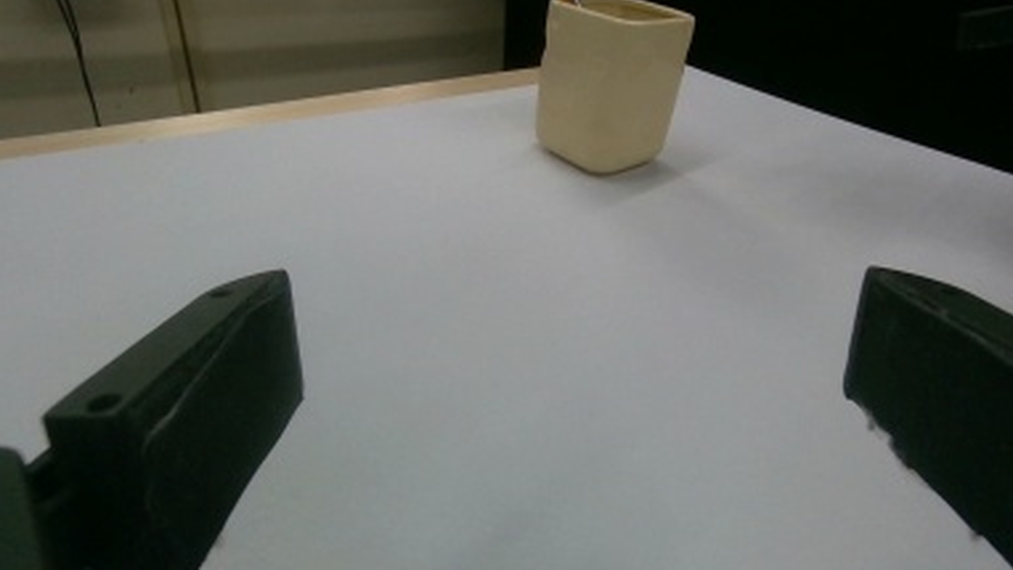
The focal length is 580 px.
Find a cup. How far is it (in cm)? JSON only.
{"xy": [619, 38], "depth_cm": 36.5}
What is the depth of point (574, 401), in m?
0.237
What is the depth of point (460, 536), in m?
0.184
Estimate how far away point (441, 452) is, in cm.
21.0
